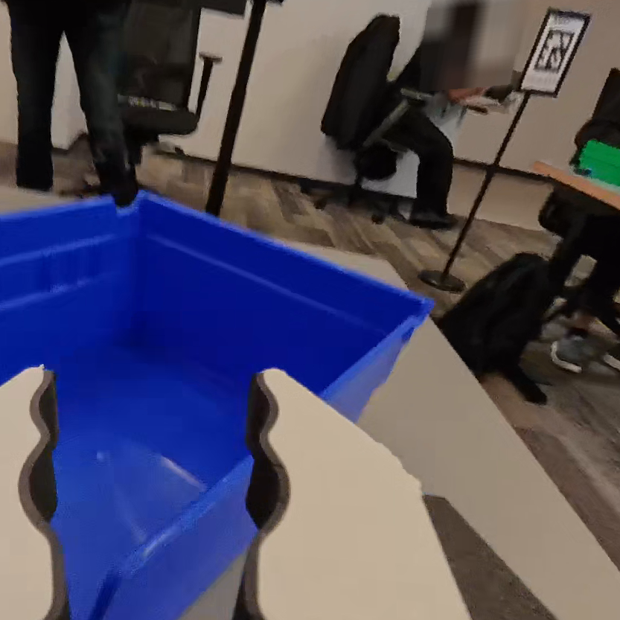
### Which sits closer to the camera, the point at column 606, row 324 or the grey counter at column 521, row 522, in this frame? Use a full sentence.
Between the point at column 606, row 324 and the grey counter at column 521, row 522, the one closer to the camera is the grey counter at column 521, row 522.

### Distance from camera: which is greater, the point at column 71, row 284 or the point at column 17, row 412? Use a full sentence.
Of the point at column 71, row 284 and the point at column 17, row 412, the camera is farther from the point at column 71, row 284.

### Tell me the distance from the viewpoint to the point at column 432, row 249. Use a full sentence.
The camera is separated from the point at column 432, row 249 by 414.7 centimeters.

### what depth is the point at column 76, row 476 at
Use a full sentence.
As far as I can tell, the point at column 76, row 476 is 28.5 centimeters from the camera.

### distance from camera to the point at column 292, row 44? Use a full sentence.
Looking through the camera, the point at column 292, row 44 is about 453.1 centimeters away.

### Find the distance between the point at column 55, row 424 and the camera. Use a full sentence.
In camera coordinates, the point at column 55, row 424 has a depth of 10.9 centimeters.

### If I drew a straight line from the grey counter at column 521, row 522 to the point at column 606, row 324, how long would it be? Use a full sentence.
The Euclidean distance from the grey counter at column 521, row 522 to the point at column 606, row 324 measures 304.4 centimeters.

